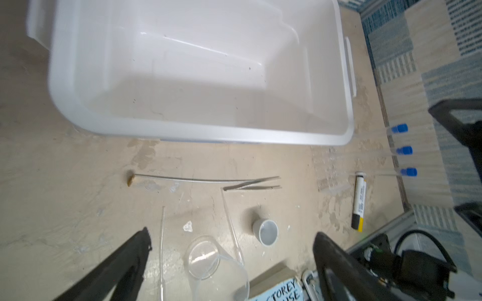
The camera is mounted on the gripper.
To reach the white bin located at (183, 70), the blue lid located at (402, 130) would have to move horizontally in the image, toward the left.
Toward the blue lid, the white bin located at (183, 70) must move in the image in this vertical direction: down.
